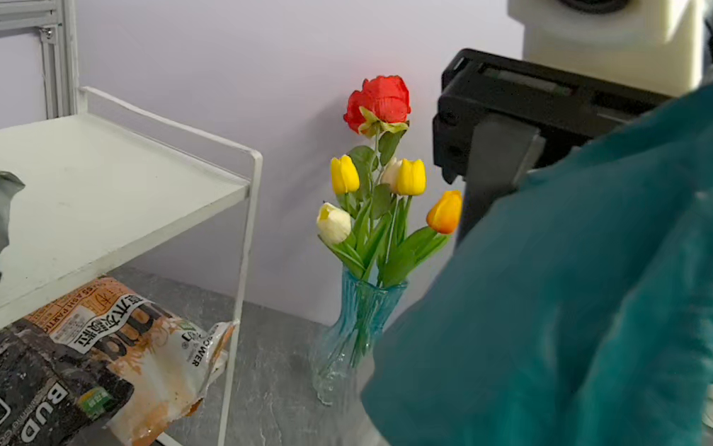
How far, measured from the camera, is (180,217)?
306mm

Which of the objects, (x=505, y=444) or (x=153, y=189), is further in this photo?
(x=153, y=189)

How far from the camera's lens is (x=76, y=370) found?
0.323 metres

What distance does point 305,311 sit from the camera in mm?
822

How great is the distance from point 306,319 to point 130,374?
0.469 metres

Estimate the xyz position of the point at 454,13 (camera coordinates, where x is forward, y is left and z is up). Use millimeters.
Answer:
(639, -122, 252)

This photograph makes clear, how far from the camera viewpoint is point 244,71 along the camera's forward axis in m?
0.689

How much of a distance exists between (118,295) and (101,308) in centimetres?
1.9

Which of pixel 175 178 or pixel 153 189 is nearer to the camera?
pixel 153 189

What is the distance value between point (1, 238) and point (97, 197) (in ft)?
0.369

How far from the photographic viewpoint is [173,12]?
669 millimetres

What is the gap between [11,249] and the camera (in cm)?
23.3

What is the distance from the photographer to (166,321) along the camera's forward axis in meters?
0.393

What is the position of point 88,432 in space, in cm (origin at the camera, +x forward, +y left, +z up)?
(29.9, 18.1, -13.3)

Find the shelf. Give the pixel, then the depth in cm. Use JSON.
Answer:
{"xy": [110, 185], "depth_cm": 31.9}

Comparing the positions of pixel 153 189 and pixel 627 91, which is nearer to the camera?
pixel 627 91

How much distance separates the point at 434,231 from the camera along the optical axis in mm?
577

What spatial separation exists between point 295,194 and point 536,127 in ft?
1.987
